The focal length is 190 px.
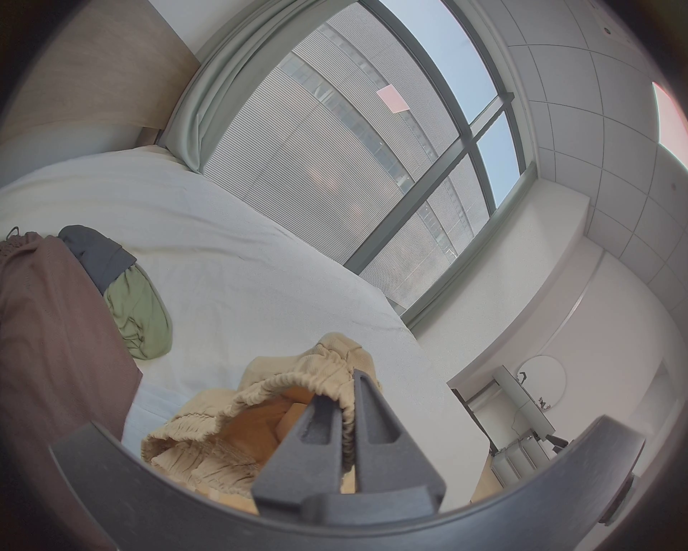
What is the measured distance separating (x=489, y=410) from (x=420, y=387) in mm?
2065

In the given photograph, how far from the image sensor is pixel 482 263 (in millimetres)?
1787

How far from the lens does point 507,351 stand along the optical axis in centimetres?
170.8

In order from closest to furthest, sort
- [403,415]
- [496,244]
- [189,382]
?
[189,382] < [403,415] < [496,244]

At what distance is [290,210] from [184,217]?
2.668ft

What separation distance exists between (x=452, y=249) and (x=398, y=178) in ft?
3.408

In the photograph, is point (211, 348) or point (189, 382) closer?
point (189, 382)

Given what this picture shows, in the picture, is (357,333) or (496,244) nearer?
(357,333)

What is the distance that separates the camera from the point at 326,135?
39.01 inches

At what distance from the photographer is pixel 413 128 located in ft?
3.698

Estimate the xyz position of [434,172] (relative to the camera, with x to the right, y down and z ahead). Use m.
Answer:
(0.756, -0.867, 1.331)

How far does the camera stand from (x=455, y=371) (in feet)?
5.205

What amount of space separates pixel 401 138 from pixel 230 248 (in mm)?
1376

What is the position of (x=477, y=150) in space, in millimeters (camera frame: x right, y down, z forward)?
(1239, -1156, 1269)

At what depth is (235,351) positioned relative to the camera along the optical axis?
0.290 m

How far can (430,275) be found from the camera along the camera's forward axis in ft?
6.339

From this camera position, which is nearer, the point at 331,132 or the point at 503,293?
the point at 331,132

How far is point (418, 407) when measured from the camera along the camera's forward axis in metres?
0.541

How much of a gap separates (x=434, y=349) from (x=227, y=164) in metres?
2.411

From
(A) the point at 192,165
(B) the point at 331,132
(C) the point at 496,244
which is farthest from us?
(C) the point at 496,244

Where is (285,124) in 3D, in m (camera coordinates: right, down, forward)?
(-0.337, -0.886, 0.869)

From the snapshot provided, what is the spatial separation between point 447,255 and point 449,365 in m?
1.163

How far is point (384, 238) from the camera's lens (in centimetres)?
145.2
